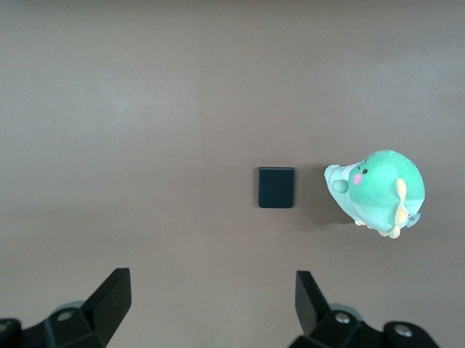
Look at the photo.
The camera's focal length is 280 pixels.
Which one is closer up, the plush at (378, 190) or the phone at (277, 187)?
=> the plush
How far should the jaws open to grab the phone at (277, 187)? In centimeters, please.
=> about 7.4 cm
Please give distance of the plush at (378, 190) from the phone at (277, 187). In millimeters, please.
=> about 210 mm
